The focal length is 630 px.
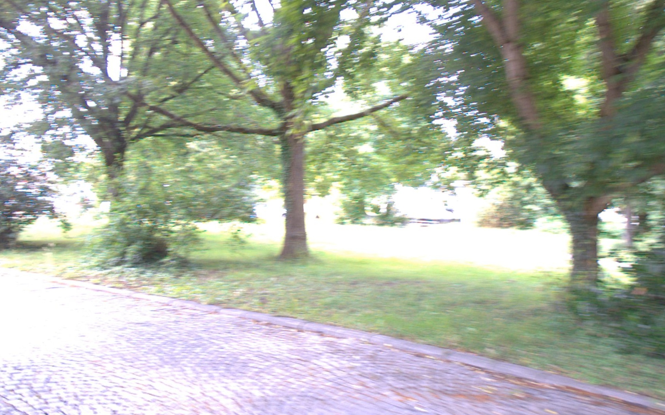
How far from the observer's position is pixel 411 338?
6773 mm

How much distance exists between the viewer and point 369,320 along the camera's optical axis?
298 inches

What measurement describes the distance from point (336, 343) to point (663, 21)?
454 centimetres

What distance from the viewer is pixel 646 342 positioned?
19.1 ft

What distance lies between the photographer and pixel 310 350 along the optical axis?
7459 millimetres

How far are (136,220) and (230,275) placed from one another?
2.68 metres

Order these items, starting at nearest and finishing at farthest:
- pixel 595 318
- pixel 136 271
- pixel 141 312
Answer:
pixel 595 318 → pixel 141 312 → pixel 136 271

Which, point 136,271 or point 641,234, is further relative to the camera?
point 136,271

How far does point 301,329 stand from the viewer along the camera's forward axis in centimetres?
746

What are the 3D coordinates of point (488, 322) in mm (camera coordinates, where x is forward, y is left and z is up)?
(7229, -1795, -1256)

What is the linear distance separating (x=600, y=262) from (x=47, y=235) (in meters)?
19.3

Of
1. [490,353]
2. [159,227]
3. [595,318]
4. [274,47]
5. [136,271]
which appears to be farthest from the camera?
[159,227]

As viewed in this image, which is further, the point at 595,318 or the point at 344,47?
the point at 344,47

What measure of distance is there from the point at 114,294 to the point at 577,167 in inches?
293

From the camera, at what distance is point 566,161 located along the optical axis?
5818mm

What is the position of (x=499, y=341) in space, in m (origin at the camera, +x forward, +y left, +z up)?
(6.44, -1.71, -1.31)

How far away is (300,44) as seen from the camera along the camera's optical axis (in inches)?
289

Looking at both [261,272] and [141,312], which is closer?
[141,312]

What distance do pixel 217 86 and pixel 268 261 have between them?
38.2 ft

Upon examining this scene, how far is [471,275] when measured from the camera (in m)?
13.3

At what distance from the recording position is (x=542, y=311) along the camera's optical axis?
26.0ft

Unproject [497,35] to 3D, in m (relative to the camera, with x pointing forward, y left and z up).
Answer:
(7.20, -1.89, 1.88)

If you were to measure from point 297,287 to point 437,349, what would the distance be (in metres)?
4.14
